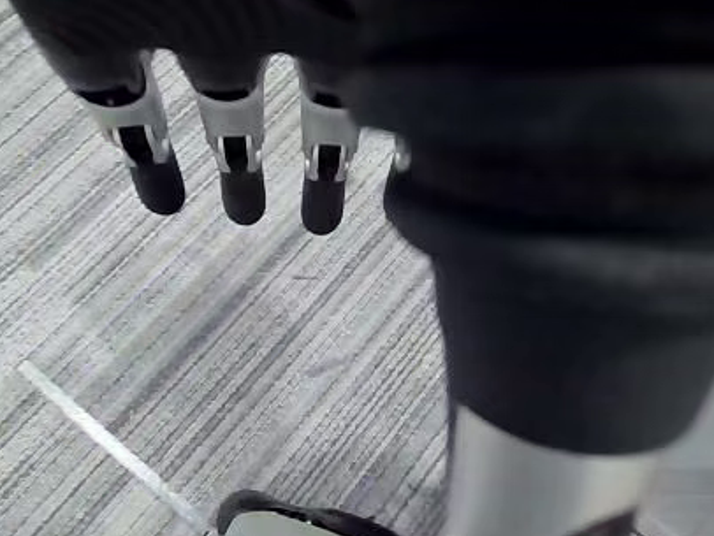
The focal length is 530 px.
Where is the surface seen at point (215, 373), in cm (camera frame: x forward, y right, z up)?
(53.2, -14.7, -10.9)

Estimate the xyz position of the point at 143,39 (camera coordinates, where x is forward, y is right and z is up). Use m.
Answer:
(0.065, -0.025, 0.027)

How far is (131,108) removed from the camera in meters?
0.108

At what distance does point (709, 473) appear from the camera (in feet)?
1.190

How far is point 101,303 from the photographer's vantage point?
54.0 centimetres

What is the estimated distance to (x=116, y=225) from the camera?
0.577m

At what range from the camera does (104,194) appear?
1.934 feet

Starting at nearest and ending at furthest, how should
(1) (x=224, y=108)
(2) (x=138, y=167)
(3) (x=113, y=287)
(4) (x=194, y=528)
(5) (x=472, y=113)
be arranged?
1. (5) (x=472, y=113)
2. (1) (x=224, y=108)
3. (2) (x=138, y=167)
4. (4) (x=194, y=528)
5. (3) (x=113, y=287)

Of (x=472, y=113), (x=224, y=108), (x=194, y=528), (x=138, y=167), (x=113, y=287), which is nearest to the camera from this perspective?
(x=472, y=113)

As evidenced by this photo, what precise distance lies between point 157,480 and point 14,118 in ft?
1.463

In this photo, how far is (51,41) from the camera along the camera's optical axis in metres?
0.069

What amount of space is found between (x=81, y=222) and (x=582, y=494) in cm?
61.1

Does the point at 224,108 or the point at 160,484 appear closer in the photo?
the point at 224,108

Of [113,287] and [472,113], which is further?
[113,287]

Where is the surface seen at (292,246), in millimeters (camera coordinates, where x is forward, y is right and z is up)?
(602, -74, 23)

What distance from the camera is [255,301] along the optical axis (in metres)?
0.570

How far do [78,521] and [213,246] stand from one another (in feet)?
1.001

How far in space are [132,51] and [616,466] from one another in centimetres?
8.0

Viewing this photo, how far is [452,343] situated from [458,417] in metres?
0.012

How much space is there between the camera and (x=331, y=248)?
0.609 meters

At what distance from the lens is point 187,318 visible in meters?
0.550

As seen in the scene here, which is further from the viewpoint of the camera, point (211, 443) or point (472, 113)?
point (211, 443)

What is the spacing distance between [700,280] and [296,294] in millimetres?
546
